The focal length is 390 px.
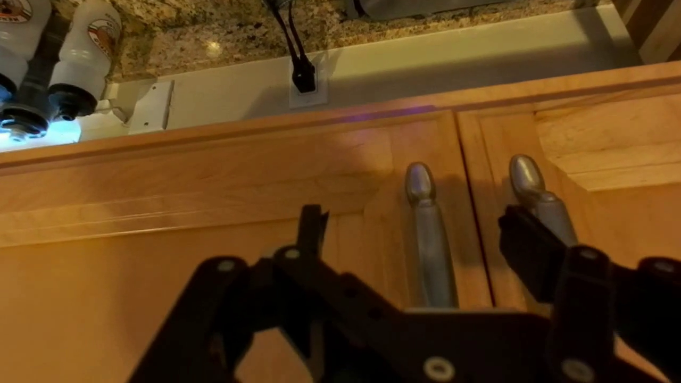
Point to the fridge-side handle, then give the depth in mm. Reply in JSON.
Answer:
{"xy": [553, 215], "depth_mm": 164}

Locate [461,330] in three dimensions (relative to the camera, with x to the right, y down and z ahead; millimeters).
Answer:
(27, 32, 89)

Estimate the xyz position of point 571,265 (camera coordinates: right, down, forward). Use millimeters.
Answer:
(66, 21, 113)

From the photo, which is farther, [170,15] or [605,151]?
[170,15]

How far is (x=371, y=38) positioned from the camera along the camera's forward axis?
0.705 m

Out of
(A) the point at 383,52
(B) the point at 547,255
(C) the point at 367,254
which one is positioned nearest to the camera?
(B) the point at 547,255

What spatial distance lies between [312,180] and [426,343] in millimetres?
167

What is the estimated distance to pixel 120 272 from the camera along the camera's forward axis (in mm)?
230

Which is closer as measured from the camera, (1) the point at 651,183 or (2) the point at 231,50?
(1) the point at 651,183

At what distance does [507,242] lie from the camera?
0.522 feet

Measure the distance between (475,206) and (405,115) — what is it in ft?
0.253

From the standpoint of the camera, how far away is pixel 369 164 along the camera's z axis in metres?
0.230

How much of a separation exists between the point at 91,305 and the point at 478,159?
0.762 ft

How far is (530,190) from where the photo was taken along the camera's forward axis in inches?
7.13

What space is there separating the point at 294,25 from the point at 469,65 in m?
0.325

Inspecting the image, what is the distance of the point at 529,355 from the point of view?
0.270 feet

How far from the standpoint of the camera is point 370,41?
709 millimetres

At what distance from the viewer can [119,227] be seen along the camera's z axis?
0.789 feet
